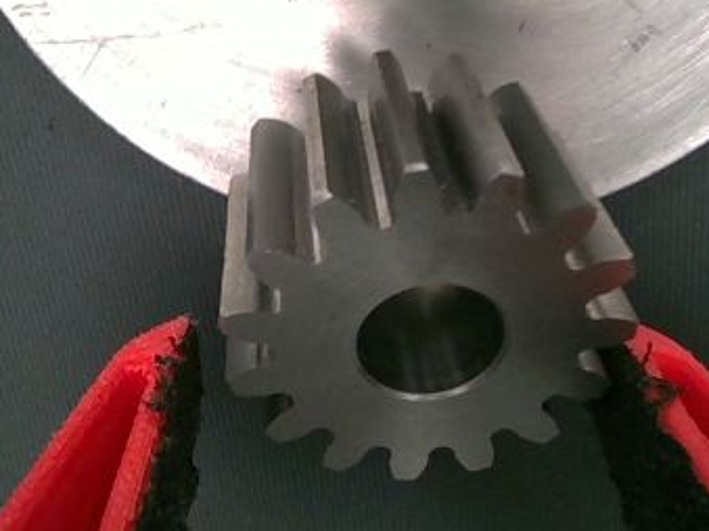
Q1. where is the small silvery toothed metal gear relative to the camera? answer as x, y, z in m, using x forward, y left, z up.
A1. (0.078, -0.010, -0.012)

